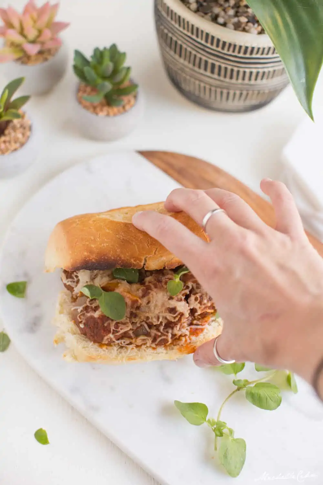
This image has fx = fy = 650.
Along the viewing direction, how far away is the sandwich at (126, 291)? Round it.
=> About 52 centimetres.
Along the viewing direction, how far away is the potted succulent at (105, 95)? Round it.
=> About 61 centimetres.
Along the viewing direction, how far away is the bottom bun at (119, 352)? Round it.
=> About 53 centimetres.
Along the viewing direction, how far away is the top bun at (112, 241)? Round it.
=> About 52 centimetres.
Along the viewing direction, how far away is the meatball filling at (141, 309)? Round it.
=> About 53 centimetres.
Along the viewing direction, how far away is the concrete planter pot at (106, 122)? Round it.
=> About 62 centimetres.
